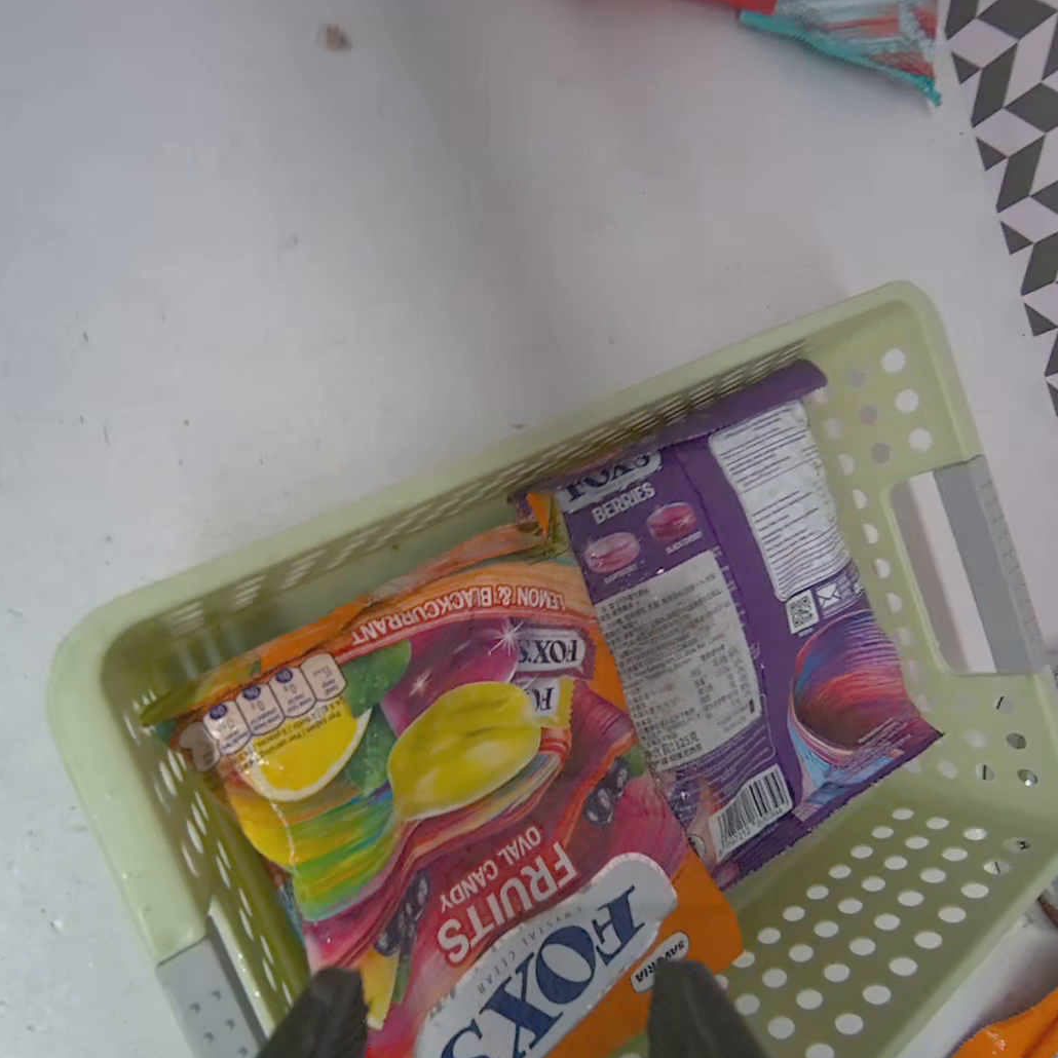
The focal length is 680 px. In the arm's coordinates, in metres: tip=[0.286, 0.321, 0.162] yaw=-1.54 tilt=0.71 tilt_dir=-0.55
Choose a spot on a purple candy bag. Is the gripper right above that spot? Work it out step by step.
Purple candy bag: at (777, 717)
Going straight down, the gripper lands at: (347, 851)
Gap right in the picture: about 0.157 m
Gap up in the picture: about 0.028 m
Picture right, in the arm's axes = (cos(yaw), sin(yaw)) = (cos(-1.54), sin(-1.54)) = (0.031, -1.000)
Picture up, in the arm's axes = (-sin(yaw), cos(yaw)) = (1.000, 0.031)
Move = gap right * picture right + gap up * picture up = 0.157 * (0.031, -1.000) + 0.028 * (1.000, 0.031) = (0.033, -0.156) m
Target = tip + move = (0.286, 0.321) + (0.033, -0.156) = (0.319, 0.165) m
Distance to move = sqrt(0.033^2 + (-0.156)^2) = 0.159 m
Lined up (within 0.02 m)? 0.159 >= 0.02, so no
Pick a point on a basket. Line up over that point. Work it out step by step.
Basket: at (879, 910)
Going straight down, the gripper lands at: (347, 851)
Gap right in the picture: about 0.204 m
Gap up in the picture: about -0.039 m
Picture right, in the arm's axes = (cos(yaw), sin(yaw)) = (cos(-1.54), sin(-1.54)) = (0.031, -1.000)
Picture up, in the arm's axes = (-sin(yaw), cos(yaw)) = (1.000, 0.031)
Move = gap right * picture right + gap up * picture up = 0.204 * (0.031, -1.000) + (-0.039) * (1.000, 0.031) = (-0.033, -0.205) m
Target = tip + move = (0.286, 0.321) + (-0.033, -0.205) = (0.253, 0.116) m
Distance to move = sqrt((-0.033)^2 + (-0.205)^2) = 0.208 m
Lined up to begin with (within 0.02 m)? 0.208 >= 0.02, so no
